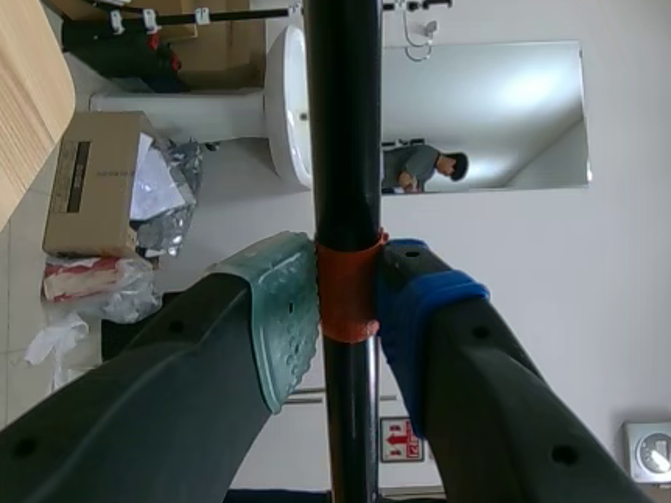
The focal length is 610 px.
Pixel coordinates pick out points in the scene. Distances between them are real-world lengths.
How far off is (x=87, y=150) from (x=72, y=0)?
1.422ft

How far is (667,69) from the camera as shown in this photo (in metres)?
2.264

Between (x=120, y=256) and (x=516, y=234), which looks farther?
(x=516, y=234)

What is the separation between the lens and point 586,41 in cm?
231.6

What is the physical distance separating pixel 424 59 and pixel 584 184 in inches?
31.86

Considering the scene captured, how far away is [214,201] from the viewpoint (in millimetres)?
2405

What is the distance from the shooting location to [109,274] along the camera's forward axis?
1872mm

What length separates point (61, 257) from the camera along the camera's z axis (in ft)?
6.246

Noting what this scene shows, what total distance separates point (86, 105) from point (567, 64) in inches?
70.07

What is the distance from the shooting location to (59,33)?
6.320ft

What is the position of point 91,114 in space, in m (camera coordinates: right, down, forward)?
(-0.759, -0.430, 1.984)

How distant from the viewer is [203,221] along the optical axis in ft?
7.894

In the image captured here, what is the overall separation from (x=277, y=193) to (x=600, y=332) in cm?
135.0

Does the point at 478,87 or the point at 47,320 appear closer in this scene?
the point at 47,320

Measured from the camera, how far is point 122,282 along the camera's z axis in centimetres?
188.7

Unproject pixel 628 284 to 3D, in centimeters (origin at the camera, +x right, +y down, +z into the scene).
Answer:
(113.2, 12.8, 225.0)

